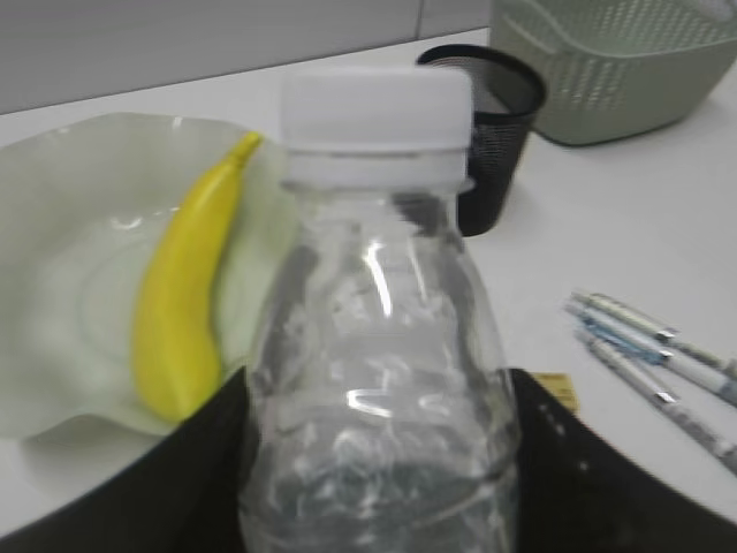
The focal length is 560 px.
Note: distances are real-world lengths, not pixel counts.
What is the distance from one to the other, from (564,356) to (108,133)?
11.92 inches

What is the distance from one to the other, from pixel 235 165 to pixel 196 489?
0.282 meters

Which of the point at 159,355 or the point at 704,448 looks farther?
the point at 704,448

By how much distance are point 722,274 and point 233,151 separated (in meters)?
0.339

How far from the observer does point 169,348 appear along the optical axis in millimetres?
239

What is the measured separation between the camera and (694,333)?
1.170ft

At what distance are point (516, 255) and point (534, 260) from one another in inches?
0.50

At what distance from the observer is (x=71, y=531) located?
0.064 meters

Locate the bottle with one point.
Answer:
(374, 334)

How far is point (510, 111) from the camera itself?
37.2cm

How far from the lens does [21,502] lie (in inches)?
9.76

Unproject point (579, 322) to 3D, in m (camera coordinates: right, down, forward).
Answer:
(0.131, 0.041, 0.353)

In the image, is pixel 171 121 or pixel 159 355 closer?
pixel 159 355

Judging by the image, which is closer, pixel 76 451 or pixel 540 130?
pixel 76 451

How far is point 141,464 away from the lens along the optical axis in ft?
0.264

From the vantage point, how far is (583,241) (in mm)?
403

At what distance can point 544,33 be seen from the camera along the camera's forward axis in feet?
1.433

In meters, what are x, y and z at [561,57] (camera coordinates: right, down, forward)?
(0.145, -0.149, 0.429)
